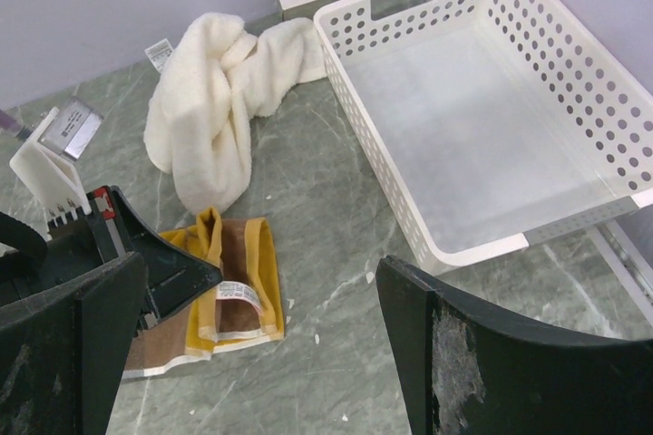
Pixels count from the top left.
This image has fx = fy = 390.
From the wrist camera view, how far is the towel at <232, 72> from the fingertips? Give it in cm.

33.9 centimeters

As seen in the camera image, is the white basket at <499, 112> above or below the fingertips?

above

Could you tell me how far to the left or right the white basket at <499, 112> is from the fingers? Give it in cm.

right by 23.6 centimeters

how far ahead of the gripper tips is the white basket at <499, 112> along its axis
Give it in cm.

26.0 centimeters

